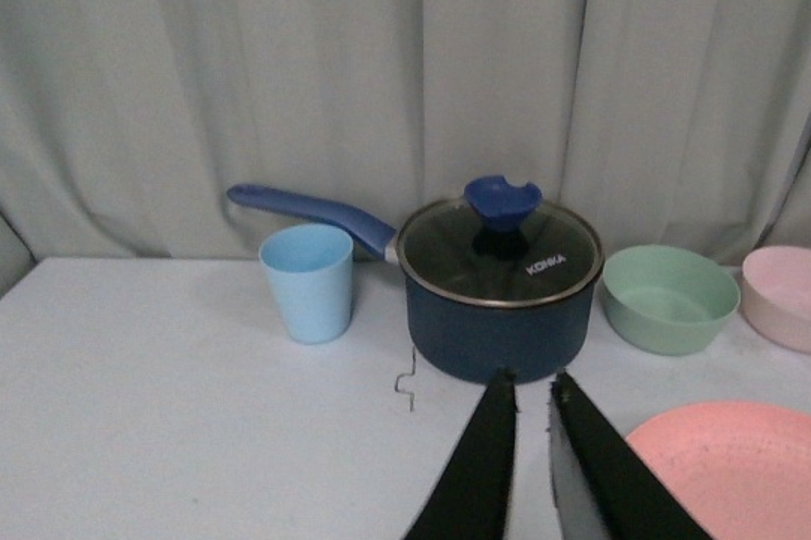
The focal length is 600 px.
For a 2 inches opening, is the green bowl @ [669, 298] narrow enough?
no

